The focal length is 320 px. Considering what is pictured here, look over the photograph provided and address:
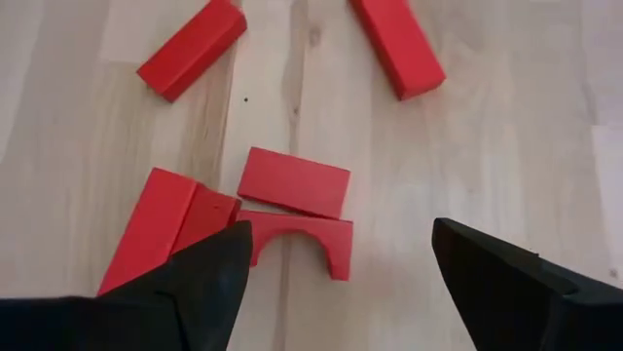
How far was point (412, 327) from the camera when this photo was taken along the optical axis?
0.564 feet

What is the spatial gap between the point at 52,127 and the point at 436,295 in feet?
0.843

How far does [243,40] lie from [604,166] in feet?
0.801

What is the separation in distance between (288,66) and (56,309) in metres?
0.194

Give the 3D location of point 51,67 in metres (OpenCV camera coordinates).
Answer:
(-0.175, -0.073, 0.207)

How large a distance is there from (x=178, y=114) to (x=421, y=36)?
16.1 cm

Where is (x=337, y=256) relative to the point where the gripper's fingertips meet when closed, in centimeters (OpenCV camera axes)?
(0.2, 2.2, 5.0)

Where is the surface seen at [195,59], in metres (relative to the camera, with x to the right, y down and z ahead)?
(-0.074, -0.074, 0.196)

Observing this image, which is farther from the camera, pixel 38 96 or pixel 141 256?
pixel 38 96

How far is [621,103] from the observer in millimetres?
201

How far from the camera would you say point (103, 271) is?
0.179 meters

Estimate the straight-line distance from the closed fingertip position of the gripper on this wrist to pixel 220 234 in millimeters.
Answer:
42

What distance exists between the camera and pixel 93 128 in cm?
19.8

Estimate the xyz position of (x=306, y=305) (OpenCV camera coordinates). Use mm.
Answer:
(-4, 71, 174)

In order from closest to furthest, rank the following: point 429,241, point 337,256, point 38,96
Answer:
point 337,256 → point 429,241 → point 38,96

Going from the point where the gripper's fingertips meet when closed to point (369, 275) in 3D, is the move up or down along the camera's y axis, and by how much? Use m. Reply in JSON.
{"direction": "down", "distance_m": 0.037}

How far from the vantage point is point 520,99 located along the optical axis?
202mm

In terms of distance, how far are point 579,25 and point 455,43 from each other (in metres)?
0.089

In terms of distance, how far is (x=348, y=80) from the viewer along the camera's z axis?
20.5cm

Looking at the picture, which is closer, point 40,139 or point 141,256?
point 141,256

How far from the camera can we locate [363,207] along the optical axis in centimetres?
18.7

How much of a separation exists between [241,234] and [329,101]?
0.130 metres

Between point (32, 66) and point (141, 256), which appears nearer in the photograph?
point (141, 256)

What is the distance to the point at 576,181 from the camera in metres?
0.190

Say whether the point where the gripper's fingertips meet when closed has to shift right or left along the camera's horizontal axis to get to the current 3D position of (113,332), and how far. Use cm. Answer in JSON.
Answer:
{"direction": "left", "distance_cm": 3.9}

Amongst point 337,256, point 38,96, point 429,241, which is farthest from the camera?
point 38,96

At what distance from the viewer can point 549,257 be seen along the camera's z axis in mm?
180
